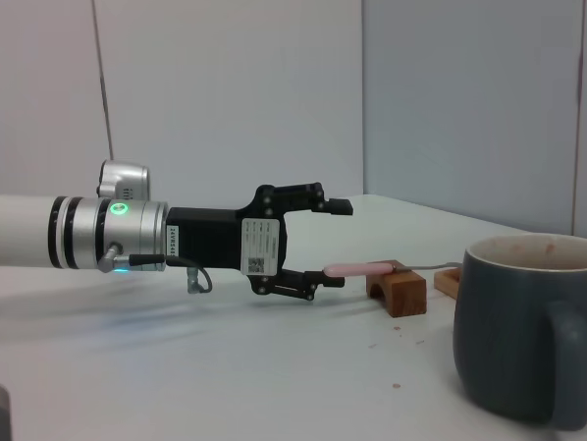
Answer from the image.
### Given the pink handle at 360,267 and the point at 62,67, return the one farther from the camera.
The point at 62,67.

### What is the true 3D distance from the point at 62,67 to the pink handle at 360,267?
21 inches.

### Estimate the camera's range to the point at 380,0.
35 inches.

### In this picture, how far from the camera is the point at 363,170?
39 inches.

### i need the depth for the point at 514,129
29 inches.

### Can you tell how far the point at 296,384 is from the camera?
15 inches.

